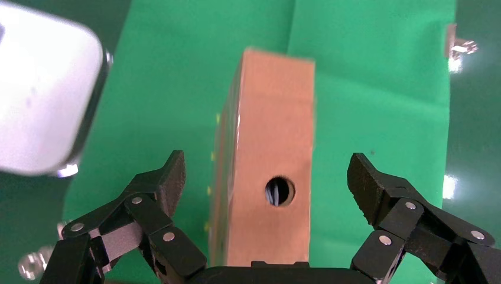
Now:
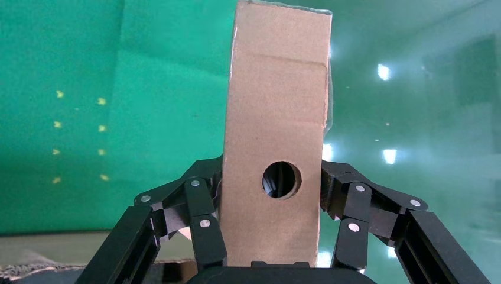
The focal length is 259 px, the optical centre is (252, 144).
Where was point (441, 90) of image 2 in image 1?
out of view
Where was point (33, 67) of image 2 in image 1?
[189, 81]
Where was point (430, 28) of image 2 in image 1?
out of view
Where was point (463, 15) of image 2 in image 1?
out of view
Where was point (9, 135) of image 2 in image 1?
[160, 160]
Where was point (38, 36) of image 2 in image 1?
[196, 46]
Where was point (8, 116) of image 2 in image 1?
[161, 139]
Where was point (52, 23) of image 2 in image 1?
[211, 31]
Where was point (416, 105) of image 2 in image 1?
out of view
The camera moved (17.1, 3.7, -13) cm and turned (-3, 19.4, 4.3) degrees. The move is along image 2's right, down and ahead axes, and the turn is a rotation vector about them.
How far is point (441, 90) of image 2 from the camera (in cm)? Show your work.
Match in image 1: out of view, so can't triangulate
Estimated depth ≈ 94.4 cm
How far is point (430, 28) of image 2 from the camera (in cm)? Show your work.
Match in image 1: out of view, so can't triangulate
Estimated depth ≈ 95.0 cm
